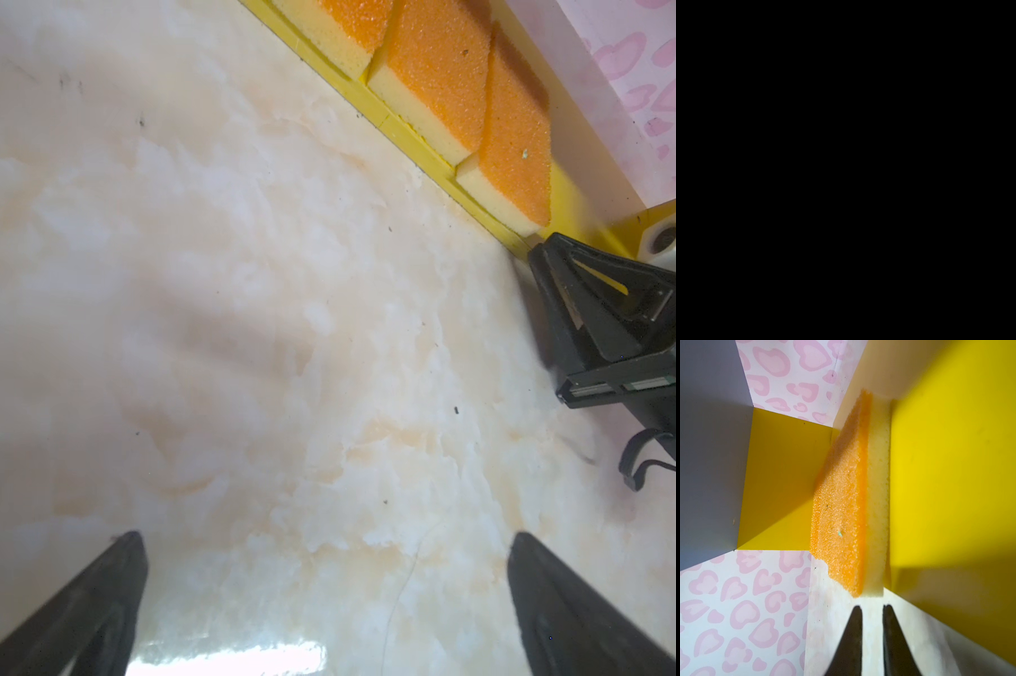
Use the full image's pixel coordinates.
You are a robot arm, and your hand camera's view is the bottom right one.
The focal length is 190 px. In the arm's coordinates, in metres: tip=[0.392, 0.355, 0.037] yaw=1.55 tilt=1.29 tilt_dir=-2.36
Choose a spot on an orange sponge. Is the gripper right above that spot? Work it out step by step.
Orange sponge: pixel (842, 502)
Going straight down, the gripper lands at: (914, 611)
Gap right in the image ≈ -0.033 m
Gap up in the image ≈ 0.064 m
Image right, in the arm's axes = (cos(yaw), sin(yaw)) = (cos(1.55), sin(1.55)) = (0.021, 1.000)
Image up, in the arm's axes = (-sin(yaw), cos(yaw)) = (-1.000, 0.021)
Move = gap right × image right + gap up × image up = -0.033 × (0.021, 1.000) + 0.064 × (-1.000, 0.021) = (-0.065, -0.032) m
Target = tip + move = (0.392, 0.355) + (-0.065, -0.032) = (0.327, 0.323) m
Distance to move = √((-0.065)² + (-0.032)²) = 0.072 m
Lined up (within 0.02 m)? 0.072 ≥ 0.02, so no
